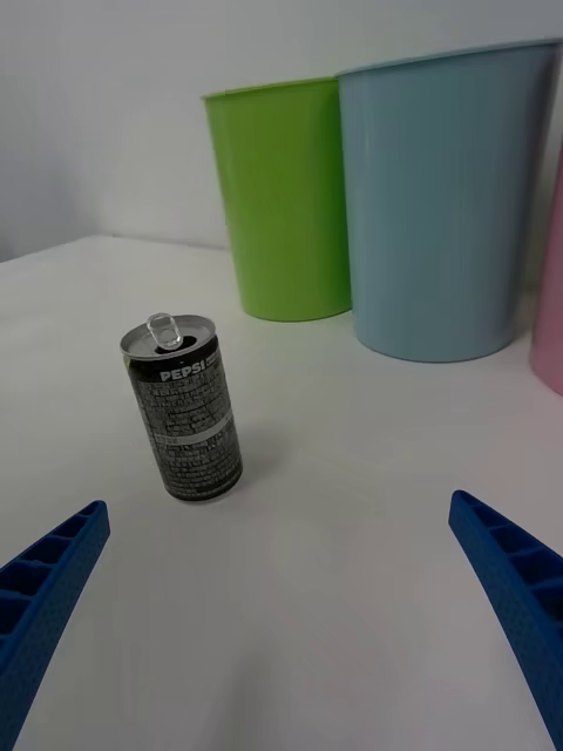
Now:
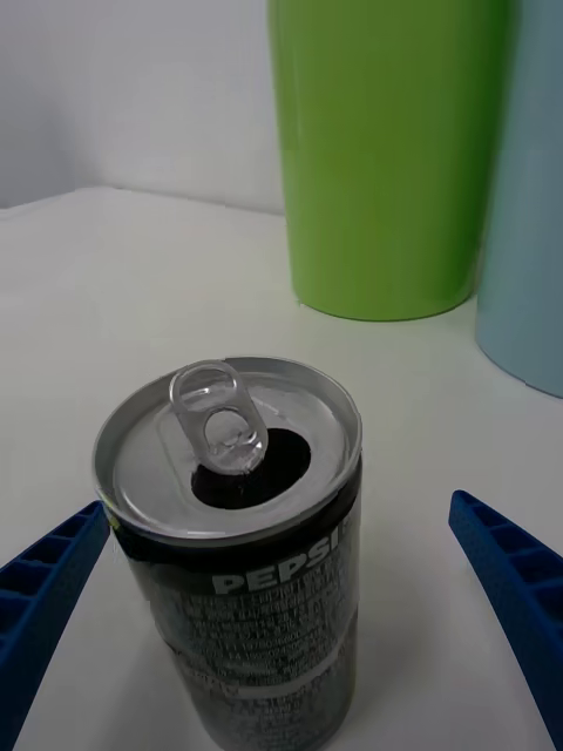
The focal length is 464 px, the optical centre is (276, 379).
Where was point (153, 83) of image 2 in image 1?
[140, 157]
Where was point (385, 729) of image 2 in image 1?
[251, 486]
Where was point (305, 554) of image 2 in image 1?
[191, 367]
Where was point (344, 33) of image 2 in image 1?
[250, 152]
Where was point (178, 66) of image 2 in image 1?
[160, 146]
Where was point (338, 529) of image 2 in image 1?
[204, 362]
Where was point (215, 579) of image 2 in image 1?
[161, 373]
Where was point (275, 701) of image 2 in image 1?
[191, 446]
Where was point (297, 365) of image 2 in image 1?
[197, 316]
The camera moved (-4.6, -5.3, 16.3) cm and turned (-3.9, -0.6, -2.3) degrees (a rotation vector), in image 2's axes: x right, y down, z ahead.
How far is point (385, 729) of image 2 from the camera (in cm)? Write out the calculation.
Same point in image 1: (251, 486)
Lens distortion: too large to triangulate
Estimated depth ~ 13.1 cm
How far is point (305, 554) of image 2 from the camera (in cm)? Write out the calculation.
Same point in image 1: (191, 367)
Lens distortion: small
With the camera's turn undone = (191, 367) rotated by (3.9, 0.6, 2.3) degrees = (197, 332)
Disparity in y = 332 - 554 = -222 px
Pixels from centre = 332 - 379 = -47 px
Depth = (focal length * move down - pixels from centre * move ahead) / disparity = (464 * (-5.3) - (-47) * 16.3) / (-222) = (-2459.2 - (-766.1)) / (-222) = -1693.1 / (-222) = 7.6 cm
